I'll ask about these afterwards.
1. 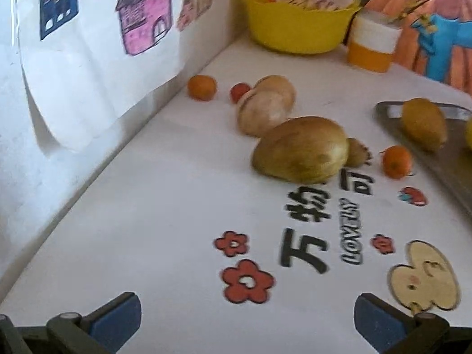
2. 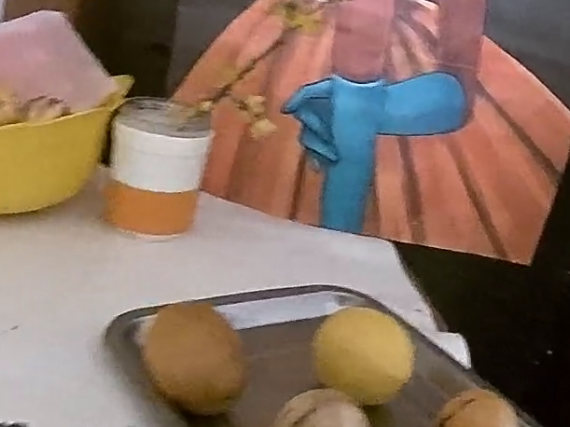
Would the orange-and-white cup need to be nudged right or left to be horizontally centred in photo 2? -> right
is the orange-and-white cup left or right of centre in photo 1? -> right
